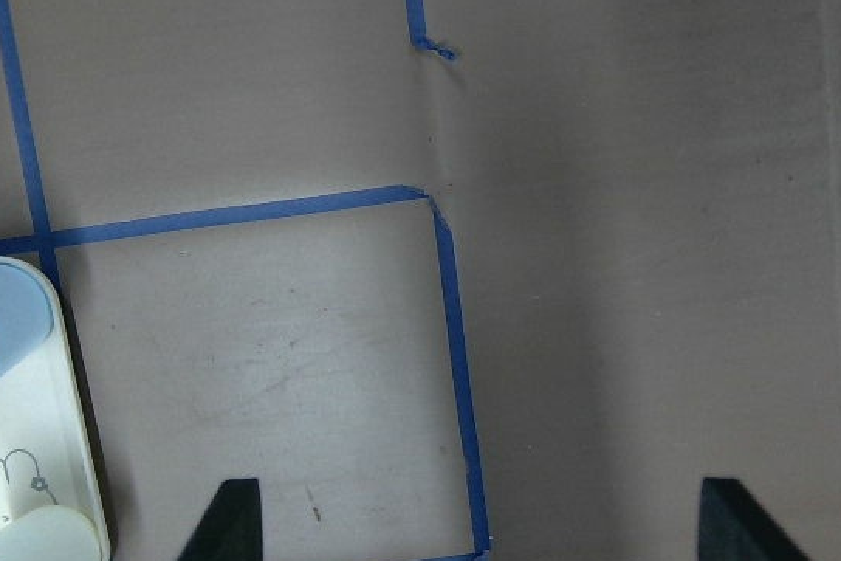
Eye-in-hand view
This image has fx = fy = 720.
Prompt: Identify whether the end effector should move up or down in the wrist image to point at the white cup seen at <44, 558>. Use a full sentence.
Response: For the jaws to point directly at the white cup seen at <44, 558>, the camera frame direction is down.

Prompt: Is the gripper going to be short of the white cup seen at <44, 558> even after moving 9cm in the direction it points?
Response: Yes.

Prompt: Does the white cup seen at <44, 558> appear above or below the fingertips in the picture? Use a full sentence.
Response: In the picture, the white cup seen at <44, 558> is below the fingertips.

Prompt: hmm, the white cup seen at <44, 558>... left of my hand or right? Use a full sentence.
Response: Relative to the end effector, the white cup seen at <44, 558> falls on the left.

